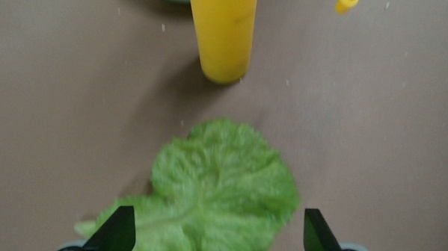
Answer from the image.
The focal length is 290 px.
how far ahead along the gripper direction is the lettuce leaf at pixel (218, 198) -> 6.3 centimeters
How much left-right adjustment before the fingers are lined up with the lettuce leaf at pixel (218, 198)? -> left by 0.7 centimeters
